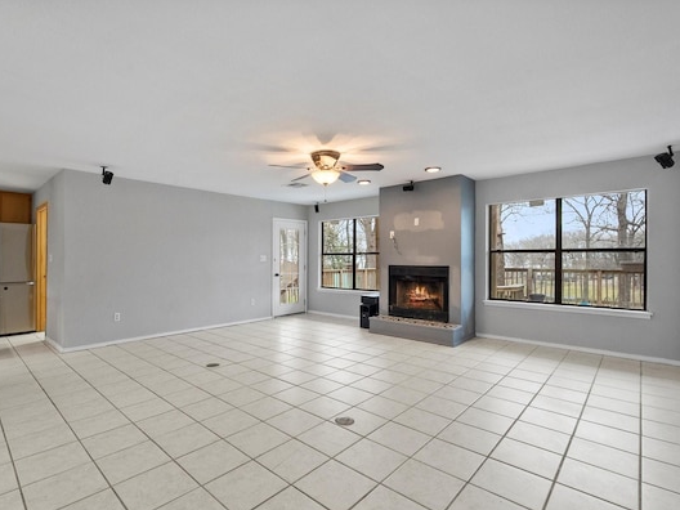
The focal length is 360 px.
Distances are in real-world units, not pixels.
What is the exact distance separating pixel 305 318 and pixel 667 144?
5.94 m

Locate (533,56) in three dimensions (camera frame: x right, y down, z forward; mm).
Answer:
(1165, -1208, 2327)

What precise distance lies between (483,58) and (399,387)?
112 inches

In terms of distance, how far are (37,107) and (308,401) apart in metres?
3.33

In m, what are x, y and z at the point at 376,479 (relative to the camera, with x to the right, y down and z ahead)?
(0.21, 1.31, 2.11)

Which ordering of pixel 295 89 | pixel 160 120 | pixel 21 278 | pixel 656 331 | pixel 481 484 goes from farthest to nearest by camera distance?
pixel 21 278
pixel 656 331
pixel 160 120
pixel 295 89
pixel 481 484

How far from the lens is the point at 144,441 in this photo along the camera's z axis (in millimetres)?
2433

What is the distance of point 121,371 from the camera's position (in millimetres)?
3889

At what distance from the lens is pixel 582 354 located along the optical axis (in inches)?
193

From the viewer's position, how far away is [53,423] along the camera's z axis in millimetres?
2640

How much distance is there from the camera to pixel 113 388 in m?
3.39

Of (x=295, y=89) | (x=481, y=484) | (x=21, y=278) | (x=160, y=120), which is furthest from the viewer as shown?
(x=21, y=278)

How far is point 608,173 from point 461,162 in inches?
73.5

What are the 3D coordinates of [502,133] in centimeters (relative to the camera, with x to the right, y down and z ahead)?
(157, -119, 371)

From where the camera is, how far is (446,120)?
3.32 metres

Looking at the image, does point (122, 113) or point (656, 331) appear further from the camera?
point (656, 331)

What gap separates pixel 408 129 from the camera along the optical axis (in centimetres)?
351

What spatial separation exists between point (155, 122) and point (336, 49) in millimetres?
1955

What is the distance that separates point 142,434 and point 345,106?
293 cm

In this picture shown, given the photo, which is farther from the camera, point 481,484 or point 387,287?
point 387,287

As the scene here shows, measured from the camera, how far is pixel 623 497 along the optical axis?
81.4 inches

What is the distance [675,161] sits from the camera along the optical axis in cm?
455

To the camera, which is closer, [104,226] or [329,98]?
[329,98]
